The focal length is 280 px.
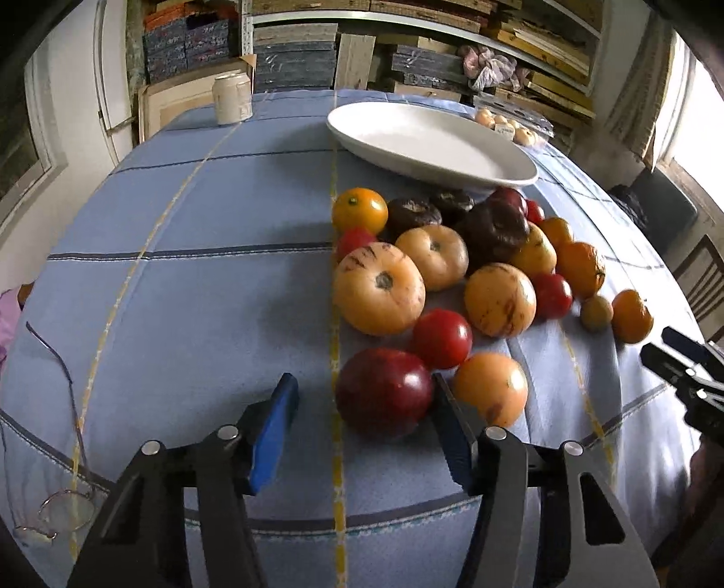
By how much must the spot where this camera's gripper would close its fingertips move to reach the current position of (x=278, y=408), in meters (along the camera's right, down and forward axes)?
(-0.030, 0.001, -0.038)

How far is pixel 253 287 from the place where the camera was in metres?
0.162

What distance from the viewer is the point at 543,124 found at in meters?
0.382

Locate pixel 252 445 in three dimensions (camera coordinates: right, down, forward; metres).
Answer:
(-0.032, 0.040, 0.069)

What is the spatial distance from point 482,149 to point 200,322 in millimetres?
405

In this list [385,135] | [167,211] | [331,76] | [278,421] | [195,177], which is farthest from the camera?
[331,76]

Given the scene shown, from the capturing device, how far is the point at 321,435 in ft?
0.382

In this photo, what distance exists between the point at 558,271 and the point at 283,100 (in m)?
0.589

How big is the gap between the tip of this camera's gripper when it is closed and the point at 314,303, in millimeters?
55

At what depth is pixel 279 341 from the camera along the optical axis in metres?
0.143

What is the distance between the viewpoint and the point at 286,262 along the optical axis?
17.6cm

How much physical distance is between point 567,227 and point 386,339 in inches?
7.56

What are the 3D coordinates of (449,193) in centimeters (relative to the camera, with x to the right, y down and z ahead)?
(7.1, -9.4, 20.9)

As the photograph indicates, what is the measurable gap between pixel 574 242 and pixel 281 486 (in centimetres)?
25.3

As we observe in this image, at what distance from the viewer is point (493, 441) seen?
6.9 cm

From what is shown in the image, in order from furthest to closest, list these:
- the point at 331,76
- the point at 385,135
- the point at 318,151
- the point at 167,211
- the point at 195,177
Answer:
the point at 331,76
the point at 385,135
the point at 318,151
the point at 195,177
the point at 167,211

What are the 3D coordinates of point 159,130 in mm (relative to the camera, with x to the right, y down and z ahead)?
(-394, -342, 345)

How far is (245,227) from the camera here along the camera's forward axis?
0.194 metres

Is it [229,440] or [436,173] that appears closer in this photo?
[229,440]

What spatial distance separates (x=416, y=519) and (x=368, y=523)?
0.022 m

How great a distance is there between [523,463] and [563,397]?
111 mm

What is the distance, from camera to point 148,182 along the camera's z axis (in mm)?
230

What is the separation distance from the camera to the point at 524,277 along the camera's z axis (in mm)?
140

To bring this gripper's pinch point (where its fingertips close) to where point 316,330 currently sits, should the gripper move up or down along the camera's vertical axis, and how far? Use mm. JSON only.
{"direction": "up", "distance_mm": 22}

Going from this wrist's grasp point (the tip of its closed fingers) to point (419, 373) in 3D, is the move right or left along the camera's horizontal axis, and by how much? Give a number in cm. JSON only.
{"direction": "right", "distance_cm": 2.2}

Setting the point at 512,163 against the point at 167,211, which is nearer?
the point at 167,211

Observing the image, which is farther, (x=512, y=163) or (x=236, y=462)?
(x=512, y=163)
